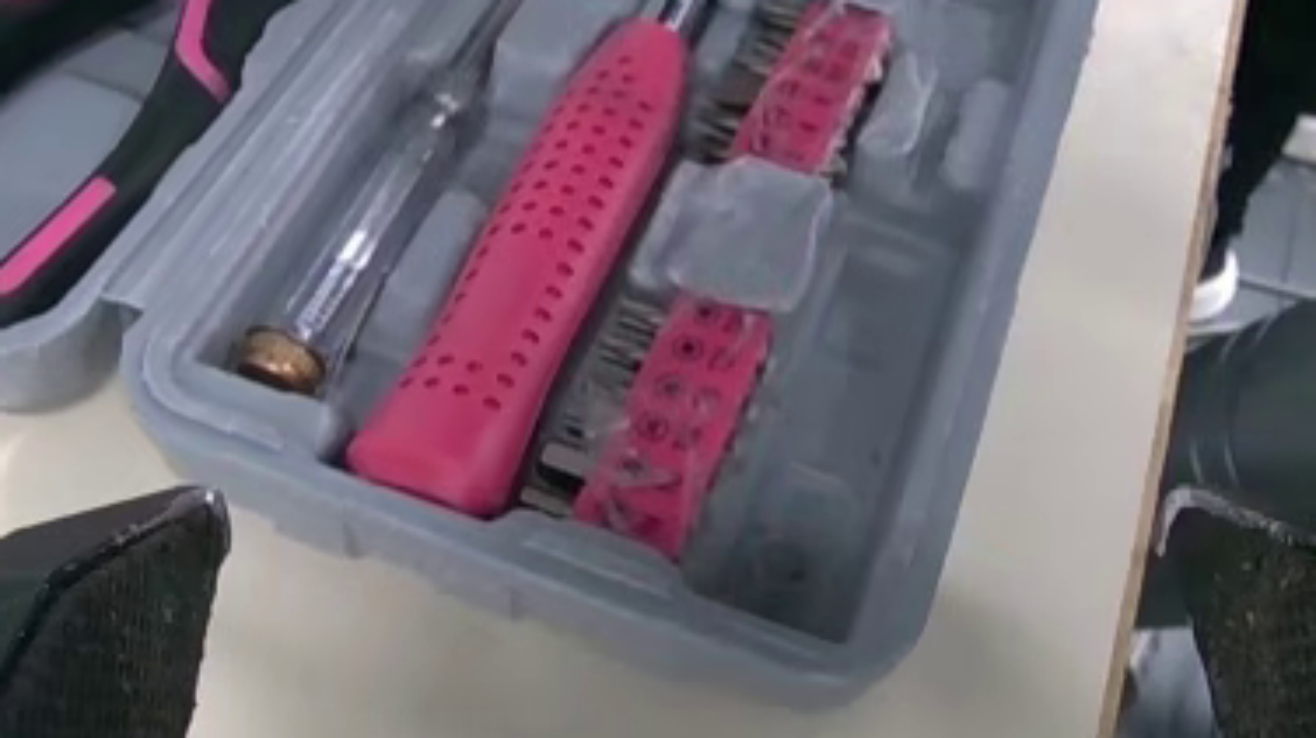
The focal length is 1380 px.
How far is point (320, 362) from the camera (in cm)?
21.1
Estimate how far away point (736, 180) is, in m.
0.23
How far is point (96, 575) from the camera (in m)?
0.08
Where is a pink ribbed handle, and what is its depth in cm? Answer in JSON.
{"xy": [446, 438], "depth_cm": 19.5}
